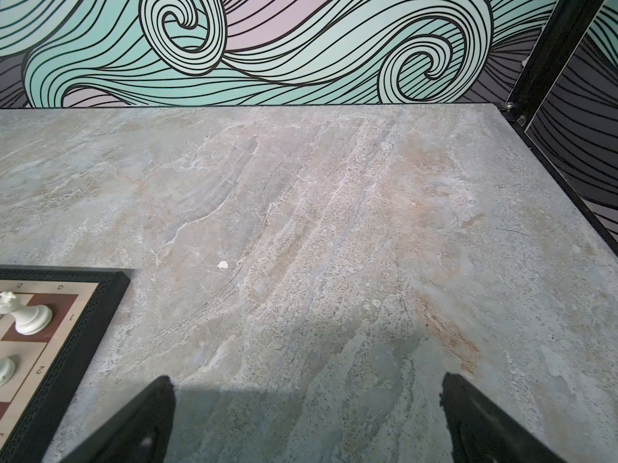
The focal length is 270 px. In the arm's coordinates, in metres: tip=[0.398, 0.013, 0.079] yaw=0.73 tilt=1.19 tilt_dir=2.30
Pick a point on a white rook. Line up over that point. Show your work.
White rook: pixel (23, 315)
Where the gripper would land: (304, 427)
Error right in the image ≈ -0.174 m
Error up in the image ≈ 0.052 m
Image right, in the arm's axes = (cos(yaw), sin(yaw)) = (cos(0.73), sin(0.73)) = (0.745, 0.667)
Image up, in the arm's axes = (-sin(yaw), cos(yaw)) = (-0.667, 0.745)
Move = error right × image right + error up × image up = -0.174 × (0.745, 0.667) + 0.052 × (-0.667, 0.745) = (-0.164, -0.077) m
Target = tip + move = (0.398, 0.013) + (-0.164, -0.077) = (0.234, -0.064) m
Length of the move = √((-0.164)² + (-0.077)²) = 0.181 m
Lined up before the move (within 0.02 m)? 0.181 ≥ 0.02, so no
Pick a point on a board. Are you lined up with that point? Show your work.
Board: pixel (77, 352)
Where the gripper would land: (304, 427)
Error right in the image ≈ -0.140 m
Error up in the image ≈ 0.035 m
Image right, in the arm's axes = (cos(yaw), sin(yaw)) = (cos(0.73), sin(0.73)) = (0.745, 0.667)
Image up, in the arm's axes = (-sin(yaw), cos(yaw)) = (-0.667, 0.745)
Move = error right × image right + error up × image up = -0.140 × (0.745, 0.667) + 0.035 × (-0.667, 0.745) = (-0.128, -0.067) m
Target = tip + move = (0.398, 0.013) + (-0.128, -0.067) = (0.270, -0.054) m
Length of the move = √((-0.128)² + (-0.067)²) = 0.144 m
Lined up (within 0.02 m)? 0.144 ≥ 0.02, so no
